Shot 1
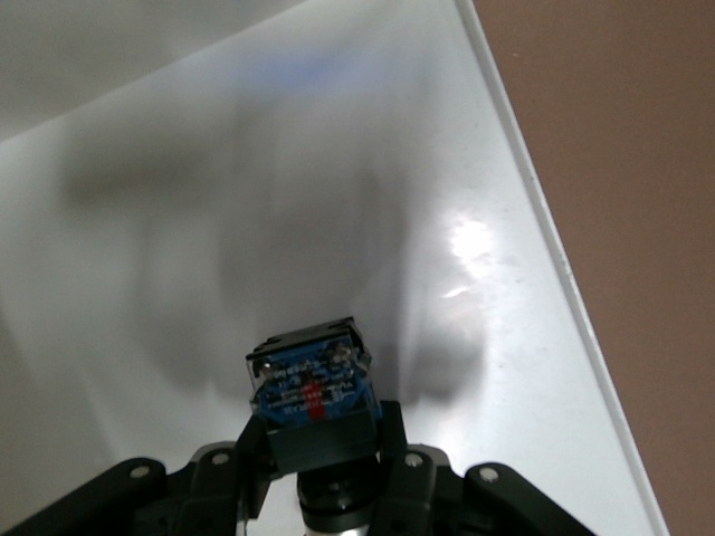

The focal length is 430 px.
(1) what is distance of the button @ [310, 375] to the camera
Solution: about 135 mm
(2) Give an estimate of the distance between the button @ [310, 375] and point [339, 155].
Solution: about 76 mm
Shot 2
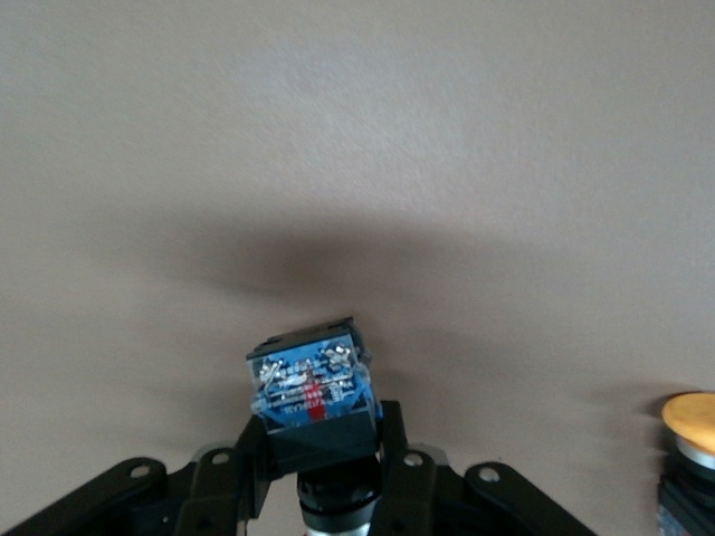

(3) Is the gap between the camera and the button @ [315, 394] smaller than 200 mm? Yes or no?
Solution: yes
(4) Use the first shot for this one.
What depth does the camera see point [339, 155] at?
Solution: about 153 mm
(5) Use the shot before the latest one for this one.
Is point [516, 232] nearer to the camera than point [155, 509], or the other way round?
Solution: point [155, 509]
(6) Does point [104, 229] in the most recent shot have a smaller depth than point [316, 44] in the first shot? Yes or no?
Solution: no
